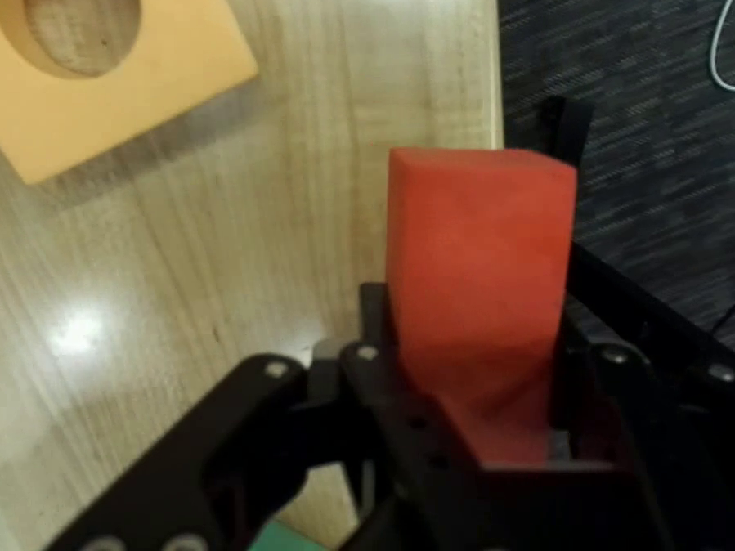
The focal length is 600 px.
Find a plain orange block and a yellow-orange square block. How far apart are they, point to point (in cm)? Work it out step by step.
Plain orange block: at (479, 202), depth ≈ 13.0 cm
Yellow-orange square block: at (57, 116), depth ≈ 16.8 cm
Difference in the image plane ≈ 11.3 cm
Depth difference = 16.8 - 13.0 = 3.8 cm
Total distance = √(difference in the image plane² + depth difference²) = √(11.3² + 3.8²) = 11.9 cm
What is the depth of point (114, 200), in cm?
20.3
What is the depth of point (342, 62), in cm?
19.7
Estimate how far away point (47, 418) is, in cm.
22.5
